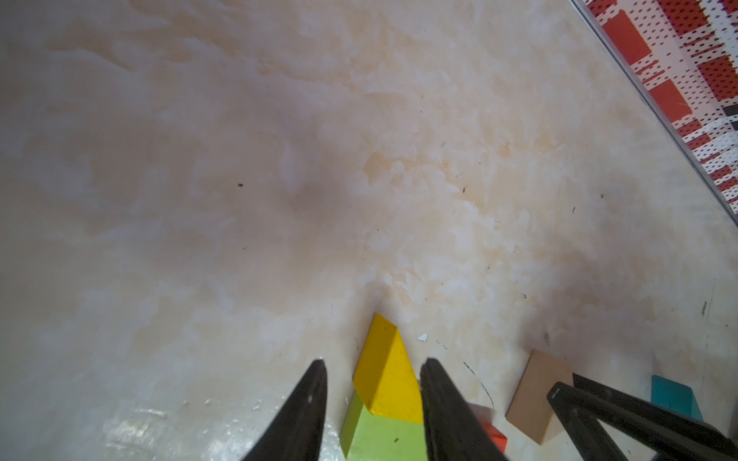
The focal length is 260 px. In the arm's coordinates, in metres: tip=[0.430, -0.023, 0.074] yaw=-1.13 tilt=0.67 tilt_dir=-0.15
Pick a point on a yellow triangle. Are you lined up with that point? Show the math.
Yellow triangle: at (387, 375)
Where the gripper would land, going straight down: (330, 328)
Gap right in the image ≈ 0.023 m
Gap up in the image ≈ -0.017 m
Image right, in the arm's axes = (cos(yaw), sin(yaw)) = (cos(-1.13), sin(-1.13)) = (0.427, -0.904)
Image up, in the arm's axes = (-sin(yaw), cos(yaw)) = (0.904, 0.427)
Move = gap right * image right + gap up * image up = 0.023 * (0.427, -0.904) + (-0.017) * (0.904, 0.427) = (-0.006, -0.028) m
New position = tip + move = (0.430, -0.023) + (-0.006, -0.028) = (0.424, -0.051) m
Distance to move = sqrt((-0.006)^2 + (-0.028)^2) = 0.029 m
Lined up (within 0.02 m)? 0.029 >= 0.02, so no
